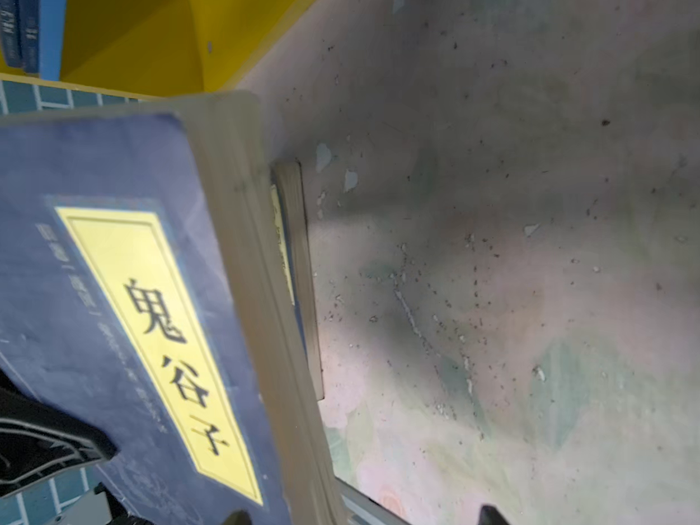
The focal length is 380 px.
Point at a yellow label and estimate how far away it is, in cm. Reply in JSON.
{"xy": [122, 243], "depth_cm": 7.8}
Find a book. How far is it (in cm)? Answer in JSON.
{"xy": [84, 231], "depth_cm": 8.1}
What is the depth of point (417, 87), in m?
0.202
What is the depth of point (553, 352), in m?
0.171
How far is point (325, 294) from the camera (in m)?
0.298
